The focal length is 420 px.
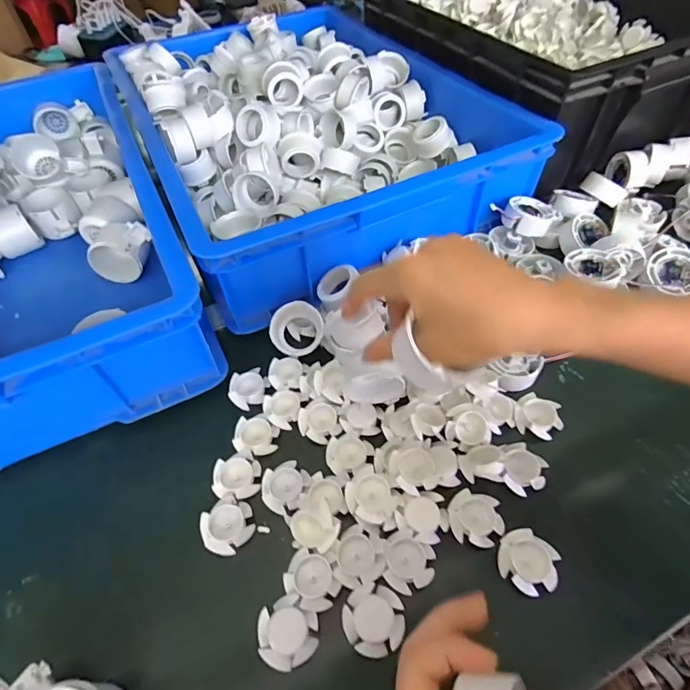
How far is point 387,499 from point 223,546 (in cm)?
13.3

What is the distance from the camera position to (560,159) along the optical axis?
0.54 meters

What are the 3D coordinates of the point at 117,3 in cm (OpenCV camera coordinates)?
(-53.4, -80.1, 97.8)

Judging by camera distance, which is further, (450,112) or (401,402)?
(450,112)

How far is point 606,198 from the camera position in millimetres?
539

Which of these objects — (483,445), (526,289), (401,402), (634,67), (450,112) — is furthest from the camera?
(450,112)

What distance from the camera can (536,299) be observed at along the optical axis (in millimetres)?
224

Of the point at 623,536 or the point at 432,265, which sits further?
the point at 623,536

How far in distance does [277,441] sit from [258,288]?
153 mm

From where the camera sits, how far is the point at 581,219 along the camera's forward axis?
19.35 inches

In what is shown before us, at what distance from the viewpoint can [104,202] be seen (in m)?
0.53

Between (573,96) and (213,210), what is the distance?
42.6 cm

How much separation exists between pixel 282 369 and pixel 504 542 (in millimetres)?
246

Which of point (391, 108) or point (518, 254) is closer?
point (518, 254)

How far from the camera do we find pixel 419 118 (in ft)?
2.02

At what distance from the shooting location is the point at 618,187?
1.743 feet

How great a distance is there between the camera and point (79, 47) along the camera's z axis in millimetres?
954

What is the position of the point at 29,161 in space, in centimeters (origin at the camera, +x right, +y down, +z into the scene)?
(-43.5, -25.2, 57.6)

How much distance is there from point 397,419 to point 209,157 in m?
0.42

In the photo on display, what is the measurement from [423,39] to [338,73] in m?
0.13

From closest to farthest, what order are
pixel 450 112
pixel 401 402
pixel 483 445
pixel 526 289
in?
pixel 526 289
pixel 483 445
pixel 401 402
pixel 450 112

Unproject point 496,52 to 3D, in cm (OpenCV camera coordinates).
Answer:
(18.3, -35.3, 50.7)

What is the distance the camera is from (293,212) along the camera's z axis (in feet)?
1.69
